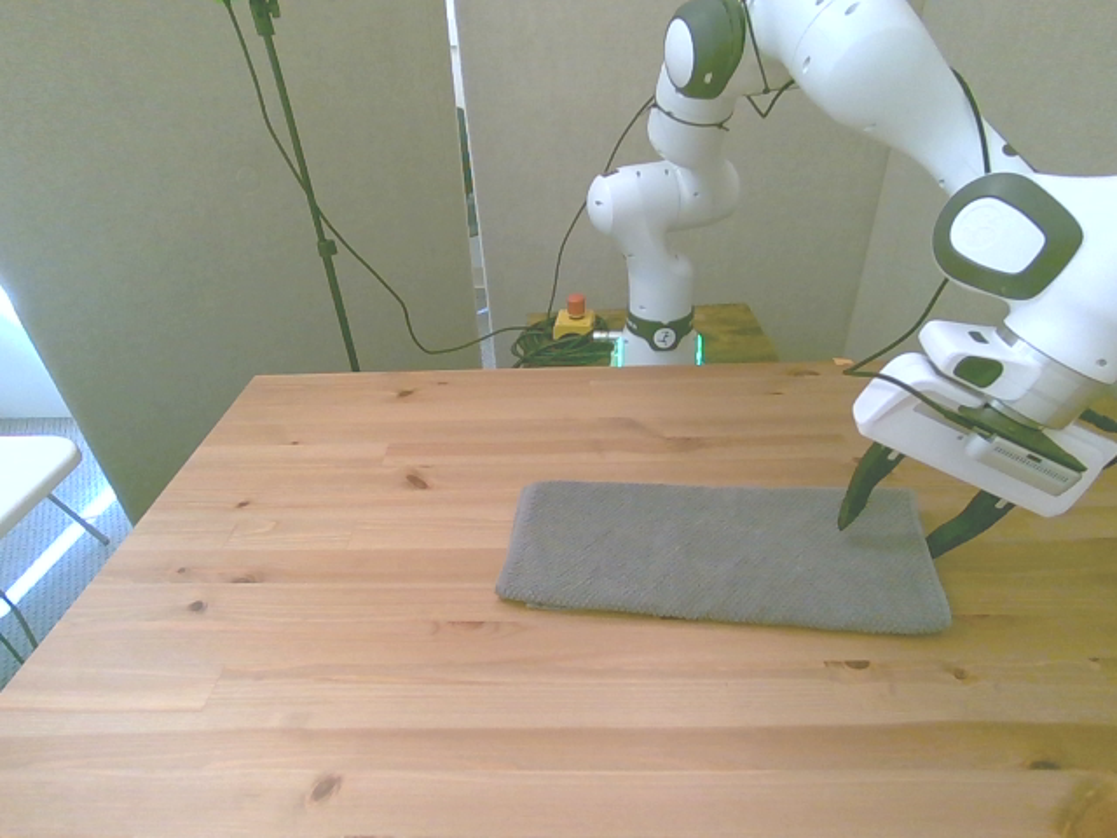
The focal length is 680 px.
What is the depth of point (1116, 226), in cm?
46.9
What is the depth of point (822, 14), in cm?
62.4
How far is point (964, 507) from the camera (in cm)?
61.6
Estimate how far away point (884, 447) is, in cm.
58.5
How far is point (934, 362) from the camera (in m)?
0.540
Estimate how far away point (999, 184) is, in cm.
51.6
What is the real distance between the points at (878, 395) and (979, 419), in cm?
8.2
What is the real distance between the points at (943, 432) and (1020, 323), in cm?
10.0
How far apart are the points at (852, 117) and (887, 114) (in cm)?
3.0
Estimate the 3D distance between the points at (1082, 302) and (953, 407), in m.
0.113
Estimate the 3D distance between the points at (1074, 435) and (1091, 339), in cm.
9.6
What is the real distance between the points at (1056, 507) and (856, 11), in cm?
46.5
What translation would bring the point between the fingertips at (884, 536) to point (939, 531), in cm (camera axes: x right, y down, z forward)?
4.8, -0.6, -0.8
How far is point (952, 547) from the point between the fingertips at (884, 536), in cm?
5.7
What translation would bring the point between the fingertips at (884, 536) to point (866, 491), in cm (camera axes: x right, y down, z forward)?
-3.1, -4.6, -3.3
